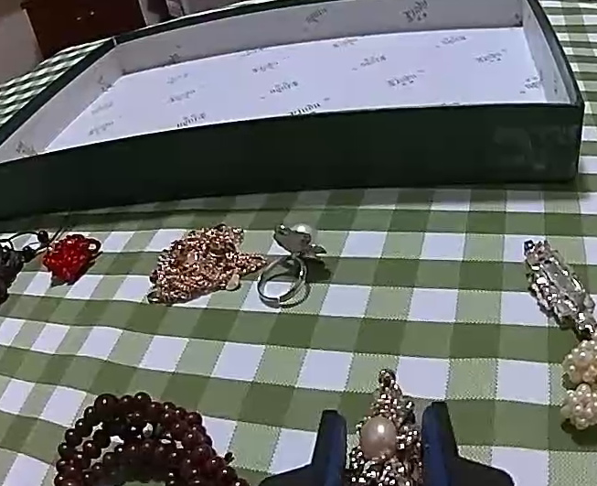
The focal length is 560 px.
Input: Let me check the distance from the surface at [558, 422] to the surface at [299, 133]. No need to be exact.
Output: 14 cm
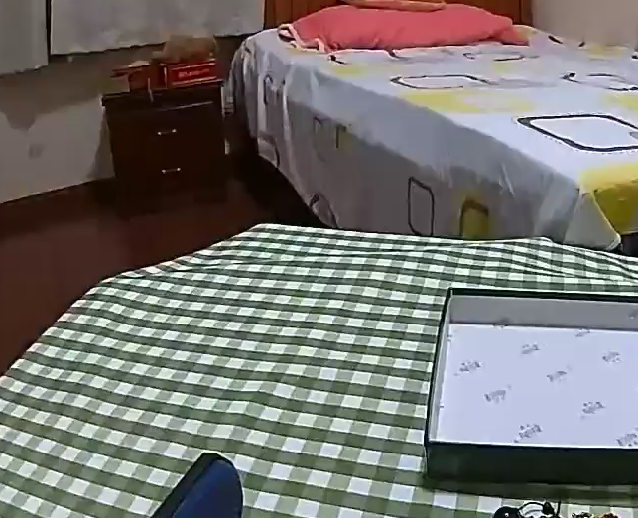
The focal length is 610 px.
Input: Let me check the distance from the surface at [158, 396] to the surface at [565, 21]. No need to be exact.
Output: 271 cm
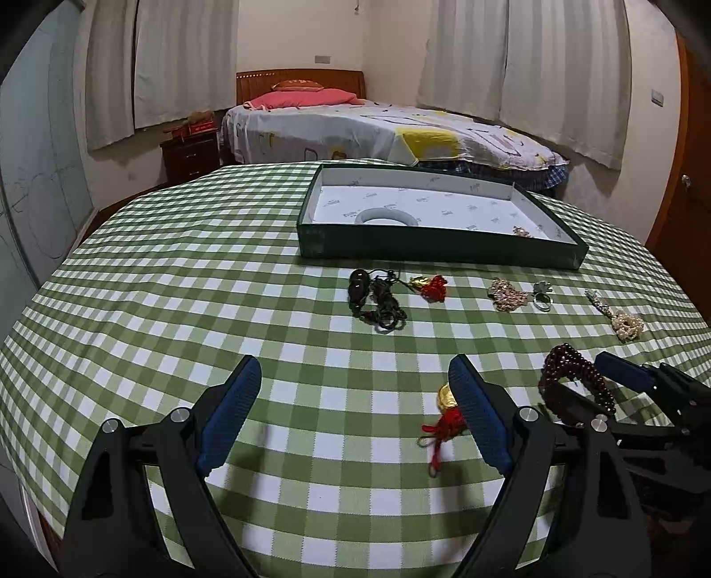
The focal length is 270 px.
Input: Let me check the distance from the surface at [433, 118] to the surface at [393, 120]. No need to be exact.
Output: 55 cm
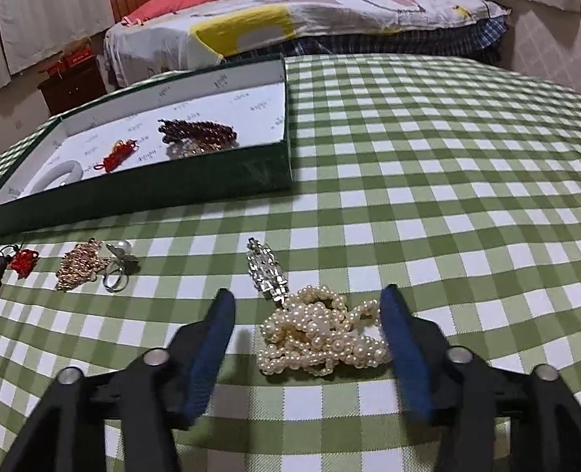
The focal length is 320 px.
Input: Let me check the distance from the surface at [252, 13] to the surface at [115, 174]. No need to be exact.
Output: 51 cm
